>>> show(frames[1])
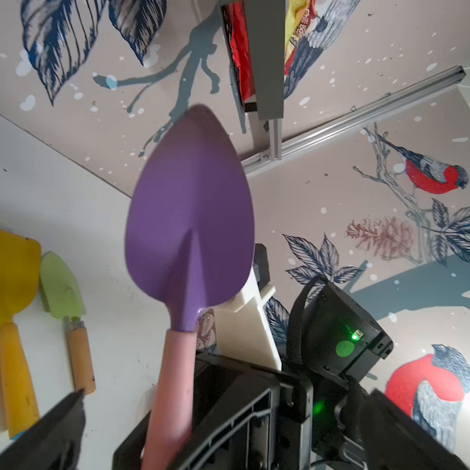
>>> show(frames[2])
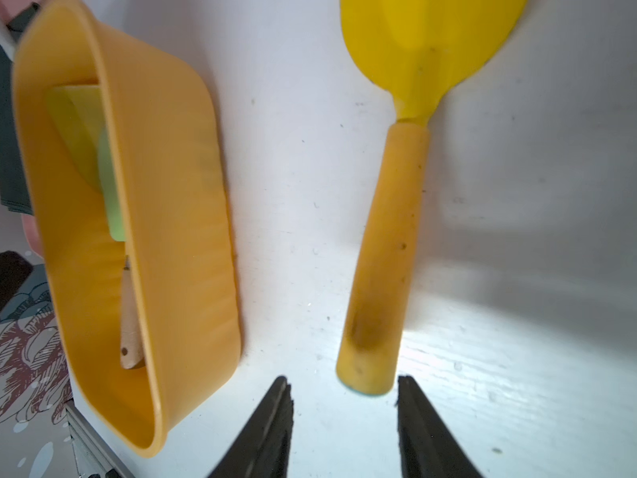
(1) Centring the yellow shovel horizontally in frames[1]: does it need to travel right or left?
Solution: right
